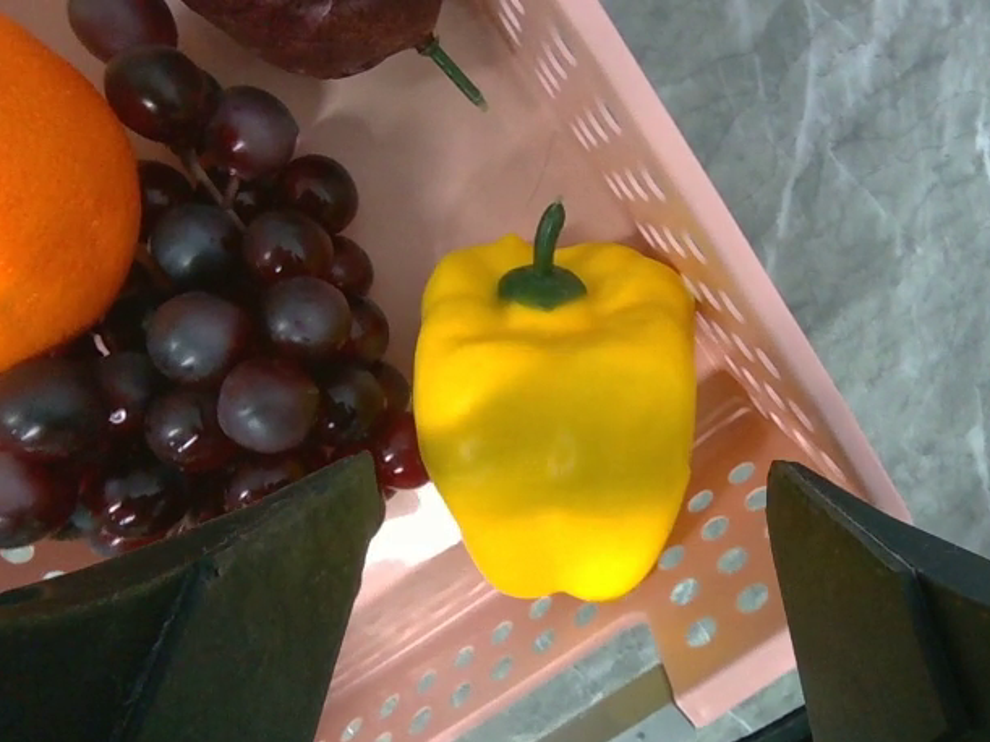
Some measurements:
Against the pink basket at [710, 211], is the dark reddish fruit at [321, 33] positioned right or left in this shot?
left
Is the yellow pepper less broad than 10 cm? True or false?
True
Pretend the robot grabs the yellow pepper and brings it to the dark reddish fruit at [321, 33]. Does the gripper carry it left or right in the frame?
left
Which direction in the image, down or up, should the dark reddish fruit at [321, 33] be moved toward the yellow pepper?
down
